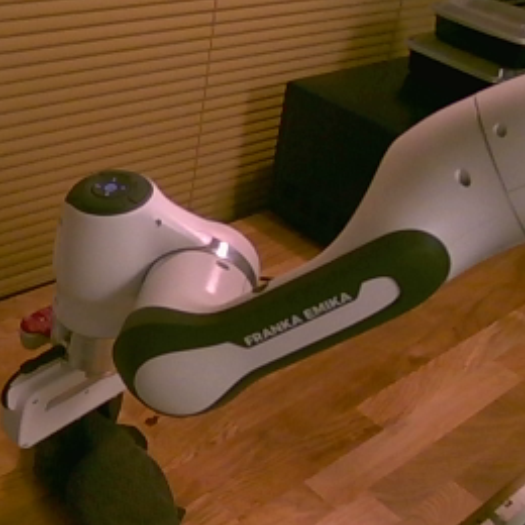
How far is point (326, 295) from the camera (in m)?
0.55
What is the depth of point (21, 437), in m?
0.75
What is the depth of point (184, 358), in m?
0.59
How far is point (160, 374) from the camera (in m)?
0.60
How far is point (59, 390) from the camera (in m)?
0.75
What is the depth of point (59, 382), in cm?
73.8
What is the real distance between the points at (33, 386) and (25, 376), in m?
0.01
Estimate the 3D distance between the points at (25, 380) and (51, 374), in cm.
2.5
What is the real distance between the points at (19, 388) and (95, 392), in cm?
9.3
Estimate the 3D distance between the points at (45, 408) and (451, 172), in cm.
41.1
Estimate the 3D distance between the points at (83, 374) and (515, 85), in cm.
43.6
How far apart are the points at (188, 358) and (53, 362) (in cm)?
19.1
